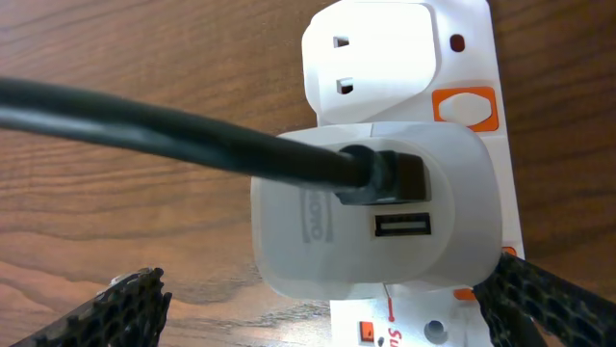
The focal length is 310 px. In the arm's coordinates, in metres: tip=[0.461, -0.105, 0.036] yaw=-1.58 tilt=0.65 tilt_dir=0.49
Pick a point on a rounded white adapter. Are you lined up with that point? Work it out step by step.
Rounded white adapter: pixel (334, 249)
Spot straight below the gripper: (304, 286)
Gap right in the picture ≈ 0.013 m
Gap up in the picture ≈ 0.013 m
Picture right, in the arm's axes = (cos(yaw), sin(yaw)) = (cos(-1.58), sin(-1.58)) = (-0.009, -1.000)
Picture up, in the arm's axes = (-sin(yaw), cos(yaw)) = (1.000, -0.009)
Move = gap right × picture right + gap up × picture up = 0.013 × (-0.009, -1.000) + 0.013 × (1.000, -0.009) = (0.013, -0.013) m
Target = tip + move = (0.461, -0.105) + (0.013, -0.013) = (0.474, -0.118) m
Distance to move = √(0.013² + (-0.013)²) = 0.018 m
Lined up (within 0.02 m)? 0.018 < 0.02, so yes
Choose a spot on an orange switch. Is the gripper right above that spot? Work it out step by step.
Orange switch: pixel (367, 327)
Spot straight below the gripper: (304, 286)
Gap right in the picture ≈ 0.015 m
Gap up in the picture ≈ -0.017 m
Picture right, in the arm's axes = (cos(yaw), sin(yaw)) = (cos(-1.58), sin(-1.58)) = (-0.009, -1.000)
Picture up, in the arm's axes = (-sin(yaw), cos(yaw)) = (1.000, -0.009)
Move = gap right × picture right + gap up × picture up = 0.015 × (-0.009, -1.000) + (-0.017) × (1.000, -0.009) = (-0.017, -0.015) m
Target = tip + move = (0.461, -0.105) + (-0.017, -0.015) = (0.444, -0.120) m
Distance to move = √((-0.017)² + (-0.015)²) = 0.023 m
Lined up (within 0.02 m)? 0.023 ≥ 0.02, so no
